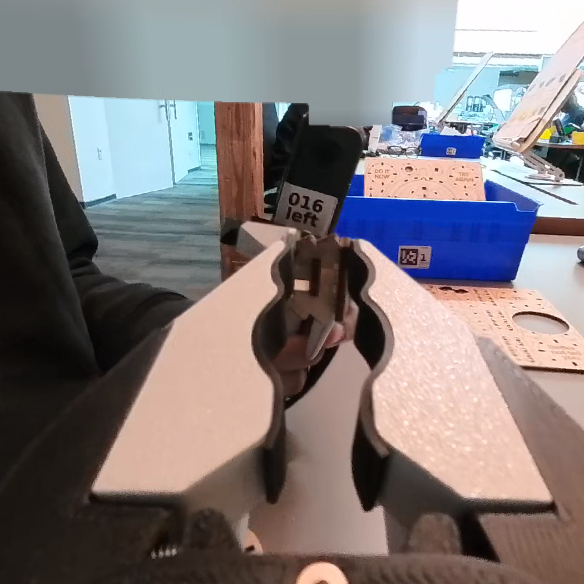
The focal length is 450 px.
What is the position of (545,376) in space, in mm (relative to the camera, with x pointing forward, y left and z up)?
(355, -210, -69)

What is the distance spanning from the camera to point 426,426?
7.3 cm

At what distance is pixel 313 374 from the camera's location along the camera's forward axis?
0.919 ft

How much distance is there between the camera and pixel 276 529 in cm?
22.8

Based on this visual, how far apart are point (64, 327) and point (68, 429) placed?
0.218 metres

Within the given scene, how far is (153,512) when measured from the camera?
0.064 metres

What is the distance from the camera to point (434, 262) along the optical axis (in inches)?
21.69

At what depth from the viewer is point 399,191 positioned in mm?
678

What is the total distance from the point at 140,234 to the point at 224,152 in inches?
66.75

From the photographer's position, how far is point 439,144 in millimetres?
2036

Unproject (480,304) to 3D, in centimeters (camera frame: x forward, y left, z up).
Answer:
(47.9, -21.0, -1.3)

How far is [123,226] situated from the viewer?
3662 mm

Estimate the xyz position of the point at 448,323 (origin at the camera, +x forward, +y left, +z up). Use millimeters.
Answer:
(94, -34, -7)

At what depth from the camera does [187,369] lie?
8.6 centimetres
